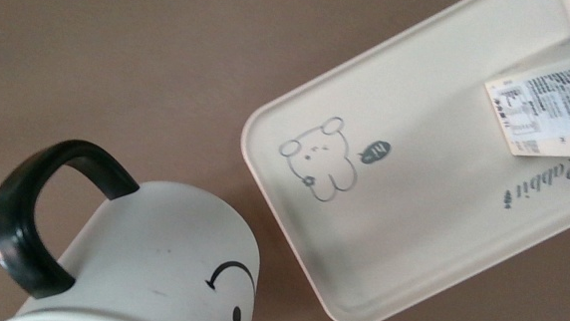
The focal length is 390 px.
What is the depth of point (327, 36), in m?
0.321
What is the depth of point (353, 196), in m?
0.343
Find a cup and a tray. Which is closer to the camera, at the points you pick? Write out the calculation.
Cup: pixel (144, 302), depth ~ 11.9 cm
Tray: pixel (393, 183), depth ~ 34.2 cm
Comparison: 11.9 < 34.2
Answer: cup
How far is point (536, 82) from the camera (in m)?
0.276
